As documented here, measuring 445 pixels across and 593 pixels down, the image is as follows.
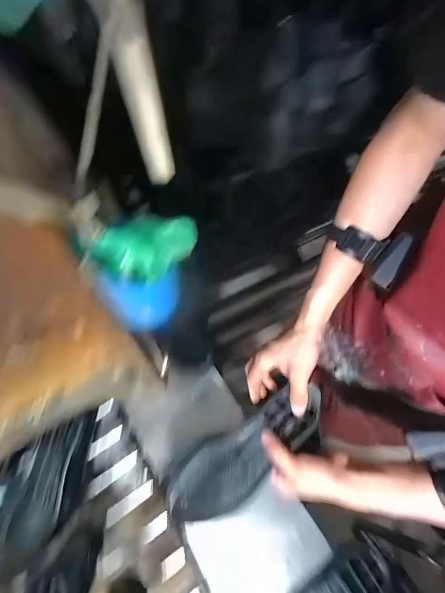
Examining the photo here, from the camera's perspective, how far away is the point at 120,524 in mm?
596

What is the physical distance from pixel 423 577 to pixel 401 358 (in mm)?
777

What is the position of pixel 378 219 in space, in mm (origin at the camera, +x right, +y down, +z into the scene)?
(213, -105, 391)

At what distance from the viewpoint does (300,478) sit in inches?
16.62

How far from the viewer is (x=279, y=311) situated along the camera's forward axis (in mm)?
1459

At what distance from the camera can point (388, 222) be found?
39.2 centimetres

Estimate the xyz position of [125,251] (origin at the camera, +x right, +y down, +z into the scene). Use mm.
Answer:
(-82, -38, 243)

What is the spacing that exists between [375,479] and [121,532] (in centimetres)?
51.5

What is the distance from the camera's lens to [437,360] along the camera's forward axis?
1.210 ft

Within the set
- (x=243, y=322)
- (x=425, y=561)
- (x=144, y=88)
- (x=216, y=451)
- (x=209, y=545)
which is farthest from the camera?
(x=243, y=322)

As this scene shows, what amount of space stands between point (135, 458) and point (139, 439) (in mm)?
39

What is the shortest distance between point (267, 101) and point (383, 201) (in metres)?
0.22

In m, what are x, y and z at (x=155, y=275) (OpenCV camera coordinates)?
(-0.061, -0.019, 0.261)

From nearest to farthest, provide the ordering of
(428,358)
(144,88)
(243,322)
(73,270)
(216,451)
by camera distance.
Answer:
(73,270)
(144,88)
(428,358)
(216,451)
(243,322)

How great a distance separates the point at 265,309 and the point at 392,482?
105.8 cm

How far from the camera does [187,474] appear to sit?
46.6cm

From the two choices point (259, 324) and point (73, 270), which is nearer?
point (73, 270)

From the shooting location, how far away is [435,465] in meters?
0.36

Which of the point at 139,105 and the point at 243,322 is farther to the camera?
the point at 243,322

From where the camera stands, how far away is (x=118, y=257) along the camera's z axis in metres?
0.24

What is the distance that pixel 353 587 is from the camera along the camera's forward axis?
522mm

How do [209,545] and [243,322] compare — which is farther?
[243,322]

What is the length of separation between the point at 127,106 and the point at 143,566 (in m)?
0.79
